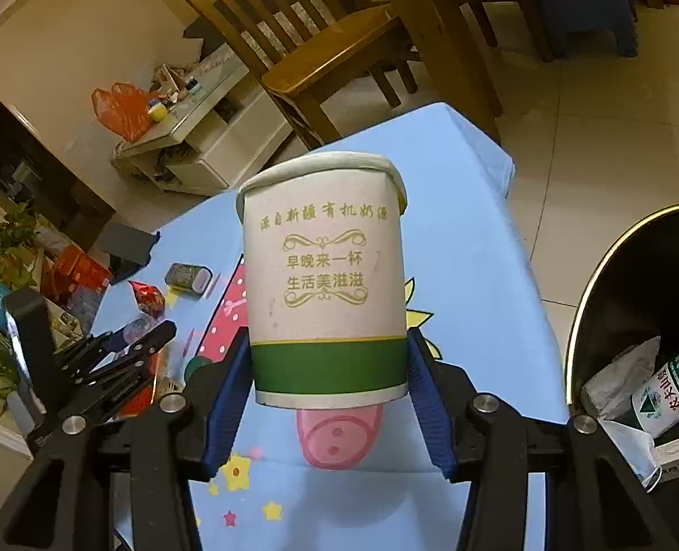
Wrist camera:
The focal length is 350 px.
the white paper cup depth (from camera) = 9.8 cm.
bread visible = N.
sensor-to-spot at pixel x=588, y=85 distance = 79.7 cm.
